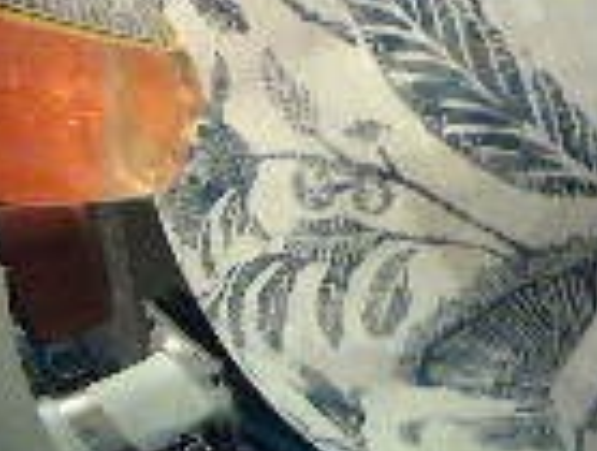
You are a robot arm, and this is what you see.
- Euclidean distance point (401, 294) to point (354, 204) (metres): 0.04
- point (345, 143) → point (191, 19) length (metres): 0.09
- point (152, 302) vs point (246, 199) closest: point (246, 199)
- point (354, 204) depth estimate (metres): 0.11
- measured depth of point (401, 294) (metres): 0.12
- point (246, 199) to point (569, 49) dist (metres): 0.13
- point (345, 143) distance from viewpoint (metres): 0.10
